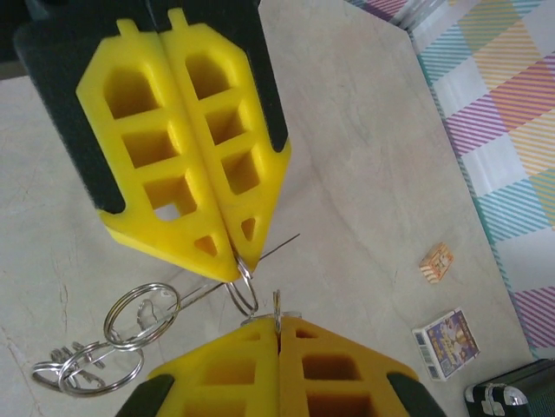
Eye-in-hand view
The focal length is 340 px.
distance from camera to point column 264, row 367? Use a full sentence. Point column 264, row 367 sits 6.6 centimetres from the camera.
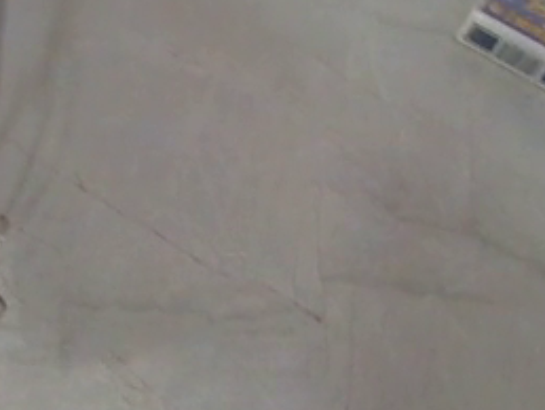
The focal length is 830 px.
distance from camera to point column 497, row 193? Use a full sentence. Point column 497, row 193 sits 35.5 centimetres from the camera.
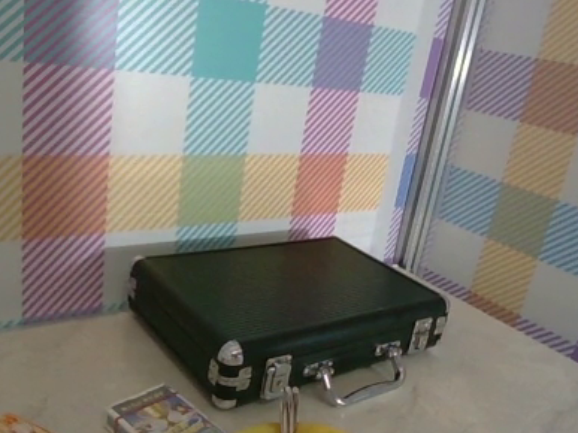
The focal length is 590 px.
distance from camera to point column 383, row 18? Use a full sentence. Point column 383, row 18 sits 79.5 centimetres from the camera.
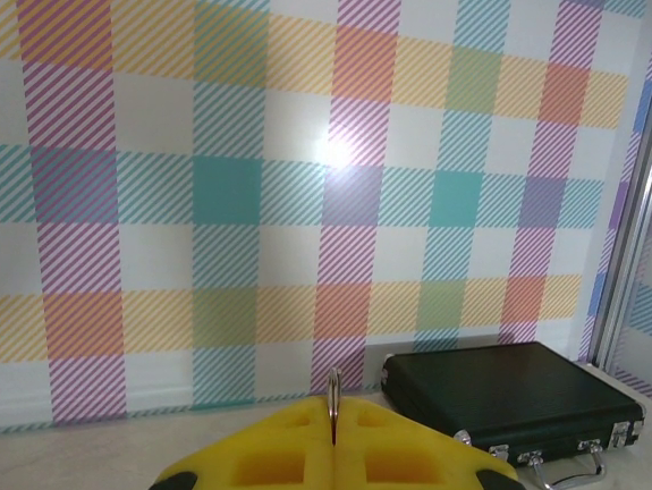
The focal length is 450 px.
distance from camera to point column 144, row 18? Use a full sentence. Point column 144, row 18 sits 50.7 centimetres from the camera.
